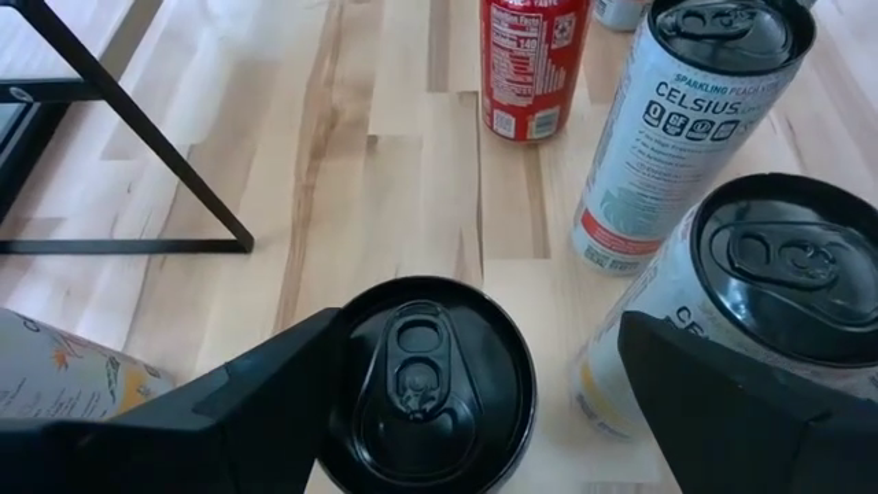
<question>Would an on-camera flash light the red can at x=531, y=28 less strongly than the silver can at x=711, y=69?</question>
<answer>Yes</answer>
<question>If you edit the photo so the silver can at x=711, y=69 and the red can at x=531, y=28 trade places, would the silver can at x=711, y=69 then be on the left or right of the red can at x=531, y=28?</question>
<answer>Left</answer>
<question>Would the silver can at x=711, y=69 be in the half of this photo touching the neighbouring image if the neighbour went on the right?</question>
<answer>Yes</answer>
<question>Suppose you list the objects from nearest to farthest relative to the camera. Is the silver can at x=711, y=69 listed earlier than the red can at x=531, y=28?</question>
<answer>Yes</answer>
